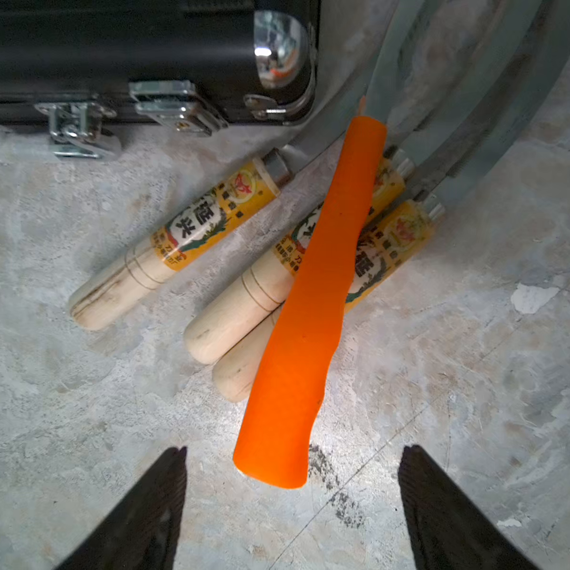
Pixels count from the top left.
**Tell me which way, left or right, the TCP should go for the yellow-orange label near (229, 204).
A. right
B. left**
B. left

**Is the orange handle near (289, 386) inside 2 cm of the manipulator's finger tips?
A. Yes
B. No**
B. No

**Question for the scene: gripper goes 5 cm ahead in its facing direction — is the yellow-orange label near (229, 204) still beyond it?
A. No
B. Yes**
B. Yes

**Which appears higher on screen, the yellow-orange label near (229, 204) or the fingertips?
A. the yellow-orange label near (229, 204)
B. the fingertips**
A. the yellow-orange label near (229, 204)

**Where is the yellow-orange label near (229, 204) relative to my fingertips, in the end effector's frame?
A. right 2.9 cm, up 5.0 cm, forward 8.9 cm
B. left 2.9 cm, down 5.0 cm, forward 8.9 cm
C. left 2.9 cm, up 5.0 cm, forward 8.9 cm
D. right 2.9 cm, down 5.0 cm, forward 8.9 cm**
C. left 2.9 cm, up 5.0 cm, forward 8.9 cm

